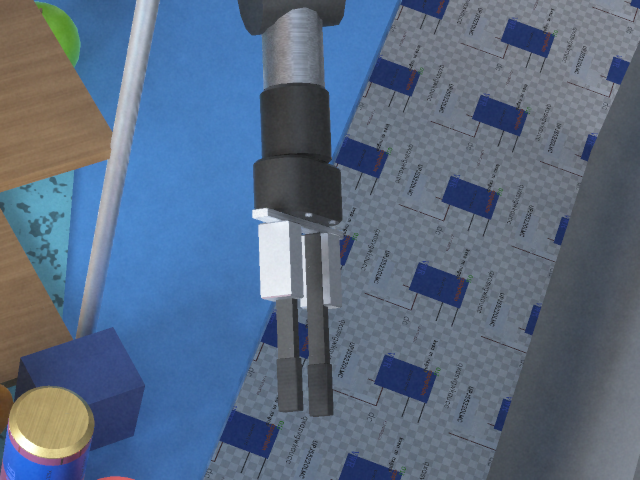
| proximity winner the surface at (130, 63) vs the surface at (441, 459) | surface at (130, 63) |
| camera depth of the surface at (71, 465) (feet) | 5 |
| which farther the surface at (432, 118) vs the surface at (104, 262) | surface at (432, 118) |
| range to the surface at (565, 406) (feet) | 7 |
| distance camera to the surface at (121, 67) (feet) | 6 |
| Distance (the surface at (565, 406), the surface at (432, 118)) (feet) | 3 |
